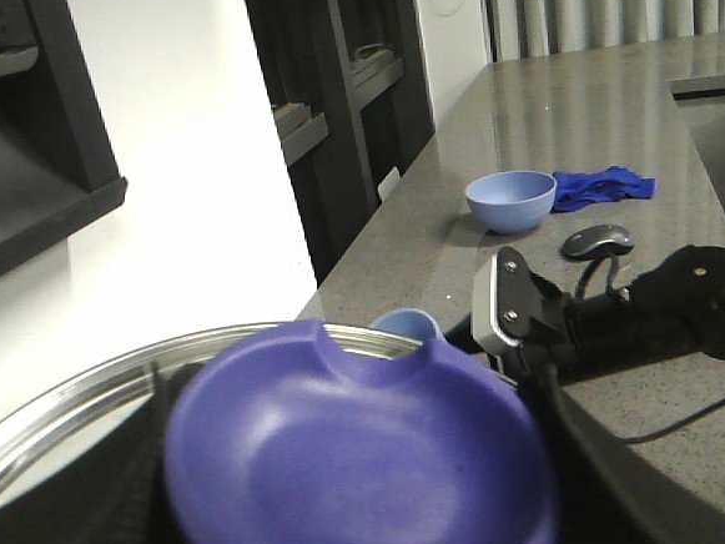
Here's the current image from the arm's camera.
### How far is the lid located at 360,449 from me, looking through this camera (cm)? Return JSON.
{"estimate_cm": 9.1}

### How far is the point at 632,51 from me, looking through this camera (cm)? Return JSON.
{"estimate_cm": 213.2}

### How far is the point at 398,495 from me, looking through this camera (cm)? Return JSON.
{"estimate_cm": 8.7}

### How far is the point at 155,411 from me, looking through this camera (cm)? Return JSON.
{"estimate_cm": 8.9}

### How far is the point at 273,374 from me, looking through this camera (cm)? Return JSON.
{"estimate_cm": 9.5}

